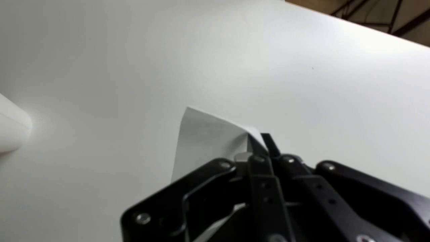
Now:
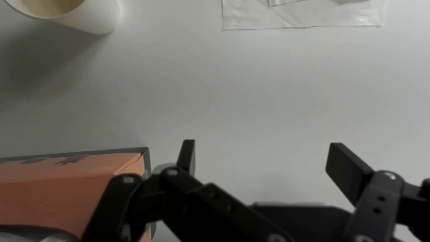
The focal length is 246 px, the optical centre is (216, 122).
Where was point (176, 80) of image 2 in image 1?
[87, 194]
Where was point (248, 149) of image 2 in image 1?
out of view
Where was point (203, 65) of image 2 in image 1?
[117, 176]
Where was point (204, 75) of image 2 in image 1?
[118, 185]
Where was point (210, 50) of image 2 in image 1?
[125, 160]
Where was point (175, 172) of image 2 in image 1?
on the gripper
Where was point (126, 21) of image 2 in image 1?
[35, 135]
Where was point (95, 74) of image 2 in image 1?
out of view
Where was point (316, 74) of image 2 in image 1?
hidden
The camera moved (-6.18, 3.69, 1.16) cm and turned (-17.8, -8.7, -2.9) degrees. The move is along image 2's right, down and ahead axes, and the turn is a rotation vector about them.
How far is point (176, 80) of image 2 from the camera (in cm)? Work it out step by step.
In image 1: (87, 194)
Lens distortion: small
Without the rotation = (87, 194) rotated by (17.8, 8.7, 2.9) degrees = (134, 109)
Disparity in x = 134 − 176 = -42 px
Pixels from centre = 134 − 216 = -82 px
Depth = (focal length × move right − pixels from centre × move ahead) / disparity = (246 × (-6.18) − (-82) × 1.16) / (-42) = (-1520.28 − (-95.12)) / (-42) = -1425.16 / (-42) = 33.9 cm
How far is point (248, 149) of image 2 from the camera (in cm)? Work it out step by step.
In image 1: out of view, so can't triangulate
Estimated depth ≈ 34.8 cm
